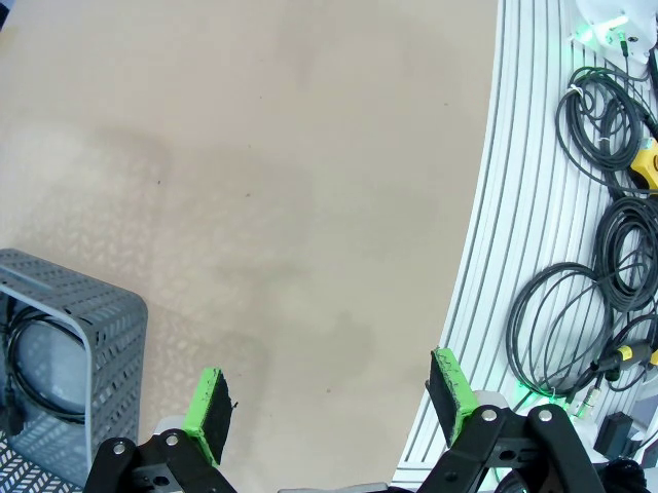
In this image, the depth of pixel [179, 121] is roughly 0.307 m.
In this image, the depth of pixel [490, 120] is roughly 0.476 m.
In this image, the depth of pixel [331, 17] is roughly 0.309 m.
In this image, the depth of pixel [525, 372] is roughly 0.513 m.
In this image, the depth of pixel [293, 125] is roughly 0.316 m.
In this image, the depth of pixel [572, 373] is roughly 0.521 m.
